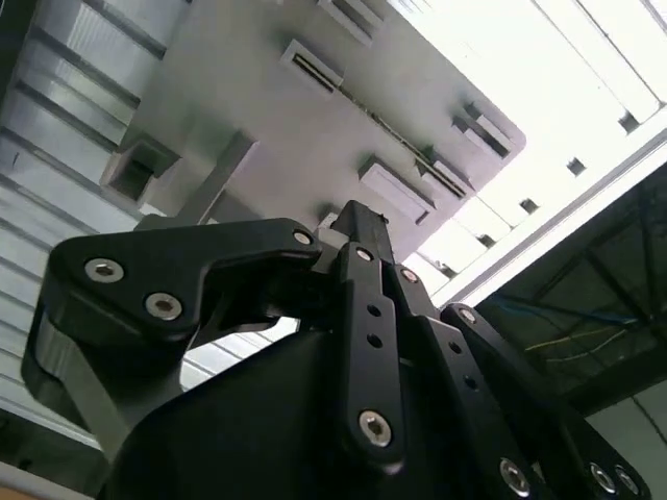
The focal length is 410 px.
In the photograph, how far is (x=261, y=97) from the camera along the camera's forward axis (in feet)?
0.865

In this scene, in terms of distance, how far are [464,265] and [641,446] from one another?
167.0 centimetres

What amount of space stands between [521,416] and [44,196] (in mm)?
354

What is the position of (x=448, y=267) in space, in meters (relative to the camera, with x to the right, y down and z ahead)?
(0.095, 0.016, 0.336)

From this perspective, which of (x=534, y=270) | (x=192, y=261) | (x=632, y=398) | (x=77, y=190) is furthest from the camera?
(x=632, y=398)

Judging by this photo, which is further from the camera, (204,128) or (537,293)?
(537,293)

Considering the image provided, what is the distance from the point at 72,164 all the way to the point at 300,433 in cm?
31.2

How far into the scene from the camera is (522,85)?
10.22 inches

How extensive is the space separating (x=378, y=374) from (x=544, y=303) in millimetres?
1399

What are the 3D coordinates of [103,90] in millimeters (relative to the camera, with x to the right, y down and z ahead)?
(-152, -104, 272)

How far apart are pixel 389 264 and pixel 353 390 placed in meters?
0.071

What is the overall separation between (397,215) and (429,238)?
3.4 cm

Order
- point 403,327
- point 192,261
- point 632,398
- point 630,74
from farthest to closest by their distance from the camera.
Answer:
point 632,398, point 630,74, point 403,327, point 192,261

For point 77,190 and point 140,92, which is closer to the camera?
point 140,92

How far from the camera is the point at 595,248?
1204 millimetres

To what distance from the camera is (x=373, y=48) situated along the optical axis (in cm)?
24.5

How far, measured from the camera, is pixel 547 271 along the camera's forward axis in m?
1.253

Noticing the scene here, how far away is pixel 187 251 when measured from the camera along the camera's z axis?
89 millimetres

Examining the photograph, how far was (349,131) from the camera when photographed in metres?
0.272

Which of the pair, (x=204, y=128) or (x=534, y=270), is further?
(x=534, y=270)

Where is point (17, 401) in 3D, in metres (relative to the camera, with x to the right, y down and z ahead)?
(-0.349, 0.171, 0.452)

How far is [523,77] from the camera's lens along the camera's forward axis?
0.257 m

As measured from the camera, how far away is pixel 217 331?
102 mm
